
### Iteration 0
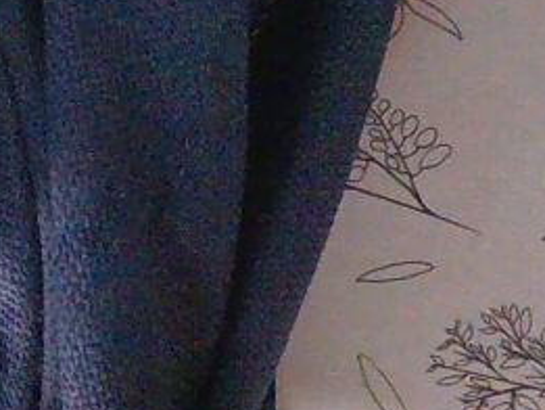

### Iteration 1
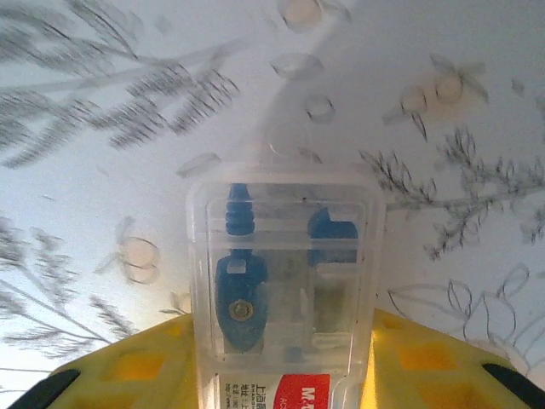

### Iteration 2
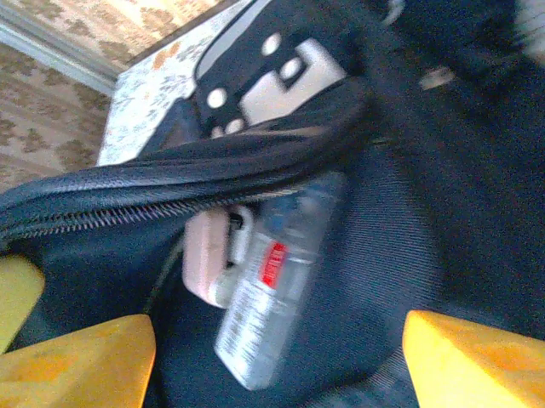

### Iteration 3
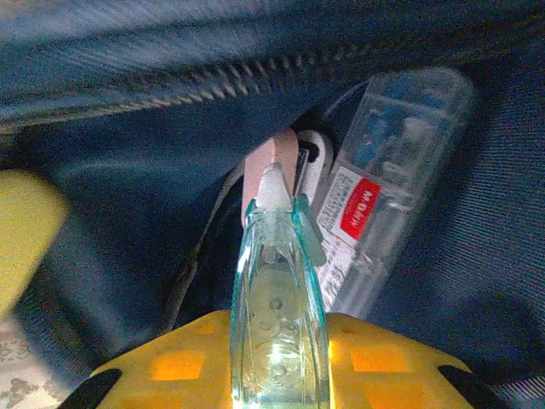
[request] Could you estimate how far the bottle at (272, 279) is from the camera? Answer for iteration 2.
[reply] 18.2 cm.
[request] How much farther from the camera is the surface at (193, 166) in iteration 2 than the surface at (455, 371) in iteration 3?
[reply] 3.0 cm.
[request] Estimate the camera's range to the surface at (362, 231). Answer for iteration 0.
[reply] 12.8 cm.
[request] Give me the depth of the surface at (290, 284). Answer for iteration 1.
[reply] 8.2 cm.
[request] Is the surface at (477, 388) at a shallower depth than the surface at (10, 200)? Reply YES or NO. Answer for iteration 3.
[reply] YES.
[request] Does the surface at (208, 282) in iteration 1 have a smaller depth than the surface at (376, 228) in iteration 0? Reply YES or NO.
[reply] YES.
